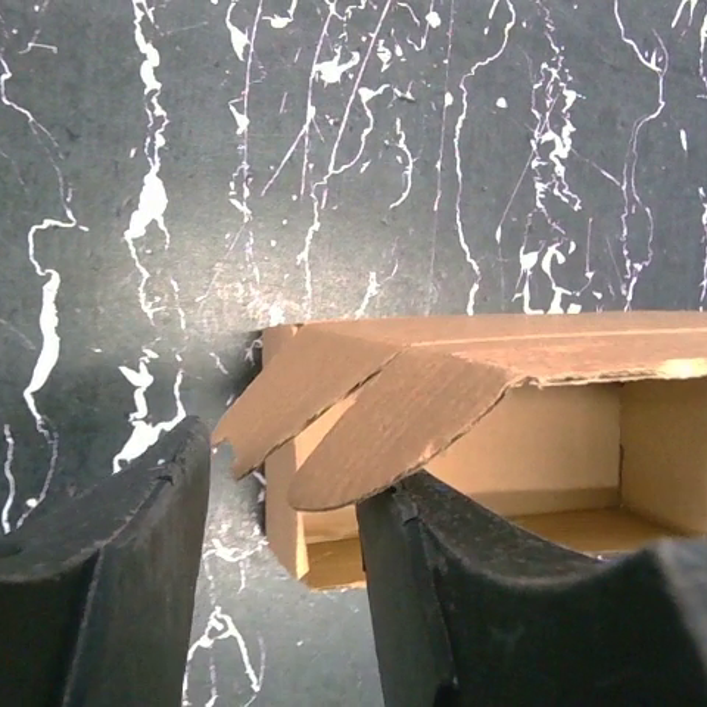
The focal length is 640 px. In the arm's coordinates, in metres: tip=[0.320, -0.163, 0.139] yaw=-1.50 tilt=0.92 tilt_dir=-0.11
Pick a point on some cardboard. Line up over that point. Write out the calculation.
Cardboard: at (550, 411)
Where the gripper would land: (217, 408)
Error right in the picture ≈ 0.148 m
Error up in the picture ≈ -0.003 m
Picture right, in the arm's axes = (cos(yaw), sin(yaw)) = (cos(-1.50), sin(-1.50)) = (0.071, -0.997)
Picture up, in the arm's axes = (-sin(yaw), cos(yaw)) = (0.997, 0.071)
Move = error right × picture right + error up × picture up = 0.148 × (0.071, -0.997) + (-0.003) × (0.997, 0.071) = (0.008, -0.148) m
Goal = tip + move = (0.320, -0.163) + (0.008, -0.148) = (0.328, -0.311) m
Distance to move = √(0.008² + (-0.148)²) = 0.148 m
Lined up to begin with (within 0.02 m)? 0.148 ≥ 0.02, so no
